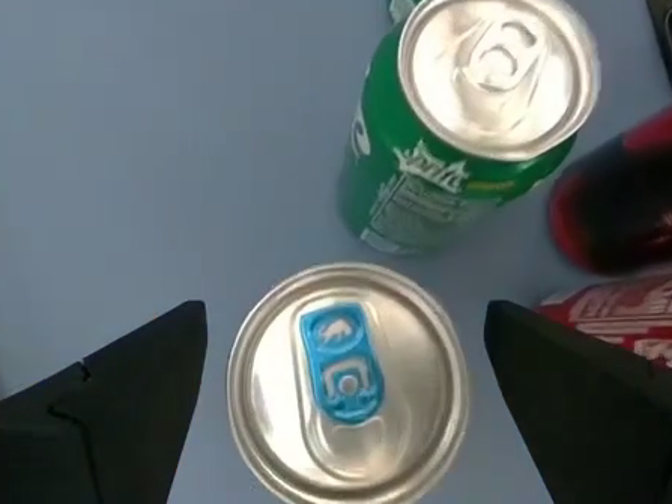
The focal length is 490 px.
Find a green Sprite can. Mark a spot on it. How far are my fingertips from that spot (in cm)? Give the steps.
Where the fingertips would meet: pixel (347, 322), depth ≈ 11.0 cm
Green Sprite can: pixel (480, 95), depth ≈ 12.9 cm
Ahead = object depth - fingertip depth = 12.9 - 11.0 = 1.9 cm
Right of the fingertips ≈ 3.7 cm
Down from the fingertips ≈ -5.7 cm
Straight-line distance = sqrt(ahead^2 + right^2 + down^2) = sqrt(1.9^2 + 3.7^2 + (-5.7)^2) = 7.1 cm
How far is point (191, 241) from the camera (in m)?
0.241
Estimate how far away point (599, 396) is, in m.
0.072
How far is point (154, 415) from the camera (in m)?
0.078
